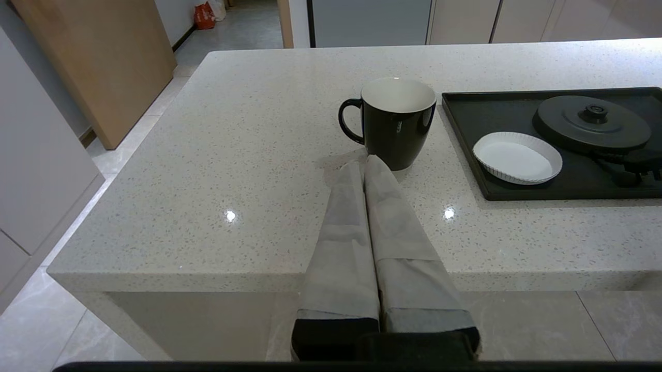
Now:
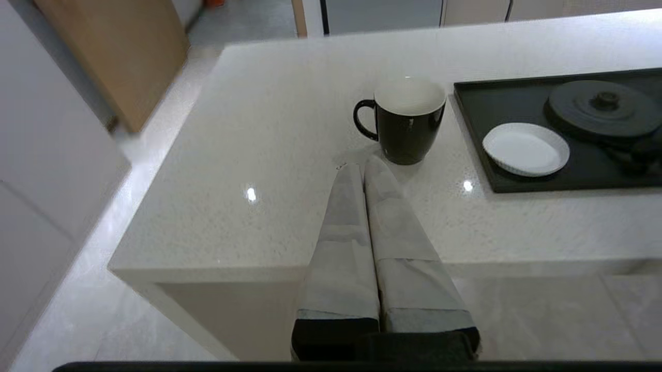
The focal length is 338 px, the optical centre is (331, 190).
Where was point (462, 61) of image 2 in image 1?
[449, 75]
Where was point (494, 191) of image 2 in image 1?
[486, 198]
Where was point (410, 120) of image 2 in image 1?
[399, 123]
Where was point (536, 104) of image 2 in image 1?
[525, 116]
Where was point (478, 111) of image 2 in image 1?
[467, 121]
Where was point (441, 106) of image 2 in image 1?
[432, 107]
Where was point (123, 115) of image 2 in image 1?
[101, 130]
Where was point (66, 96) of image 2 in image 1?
[38, 103]
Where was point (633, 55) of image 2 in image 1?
[614, 76]
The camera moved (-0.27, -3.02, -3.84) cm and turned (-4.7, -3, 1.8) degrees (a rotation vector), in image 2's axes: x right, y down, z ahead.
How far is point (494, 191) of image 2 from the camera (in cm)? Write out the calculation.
In image 1: (486, 198)
Lens distortion: small
Without the rotation = (486, 198) rotated by (4.7, 3, -1.8) degrees = (508, 165)
Parallax in y = 165 - 191 = -26 px
Pixels from centre = 165 - 190 = -25 px
Depth = (focal length · move down - pixels from centre · move ahead) / parallax = (338 · (-3.02) - (-25) · (-3.84)) / (-26) = (-1020.76 - 96) / (-26) = -1116.76 / (-26) = 43.0 cm
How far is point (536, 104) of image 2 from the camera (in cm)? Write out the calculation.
In image 1: (525, 116)
Lens distortion: small
Without the rotation = (525, 116) rotated by (4.7, 3, -1.8) degrees = (551, 77)
Parallax in y = 77 - 104 = -27 px
Pixels from centre = 77 - 190 = -113 px
Depth = (focal length · move down - pixels from centre · move ahead) / parallax = (338 · (-3.02) - (-113) · (-3.84)) / (-27) = (-1020.76 - 433.92) / (-27) = -1454.68 / (-27) = 53.9 cm
